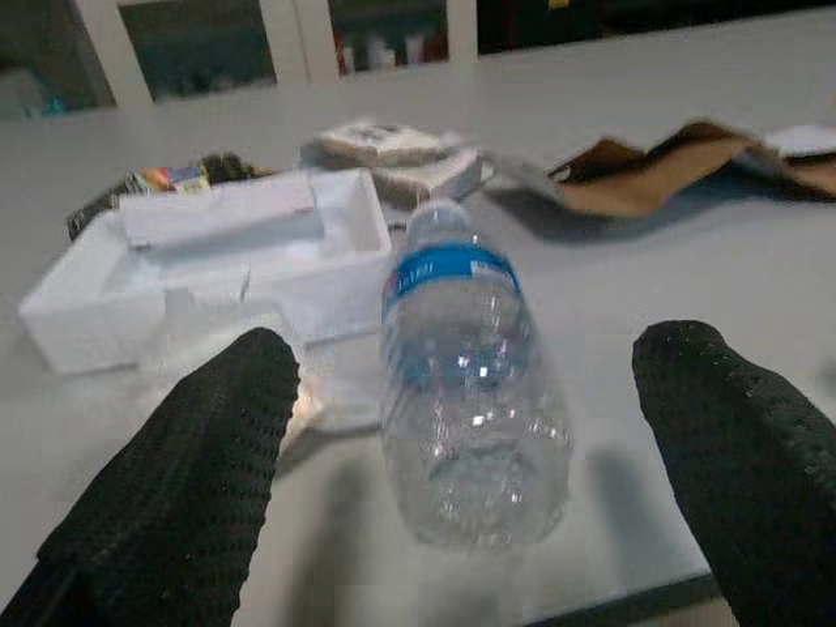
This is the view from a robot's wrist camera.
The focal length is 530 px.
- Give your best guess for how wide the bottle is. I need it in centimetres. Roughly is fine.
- Approx. 5 cm.
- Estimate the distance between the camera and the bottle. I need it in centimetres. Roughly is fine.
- Approx. 13 cm.
